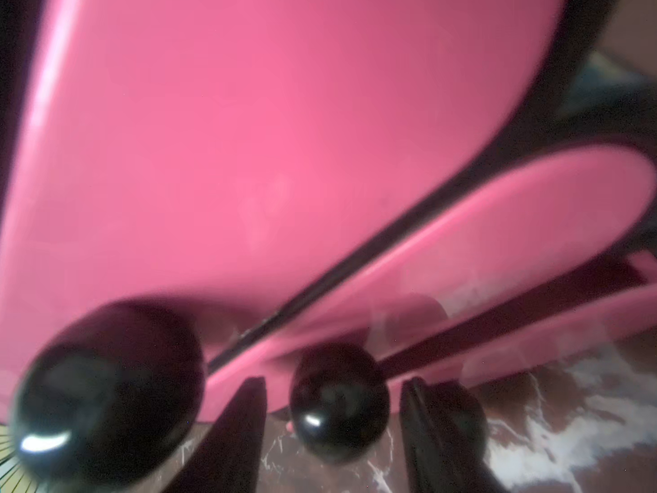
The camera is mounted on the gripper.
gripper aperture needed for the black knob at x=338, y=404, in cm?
It's about 2.9cm across.
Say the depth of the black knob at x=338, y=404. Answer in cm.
8.4cm or so.
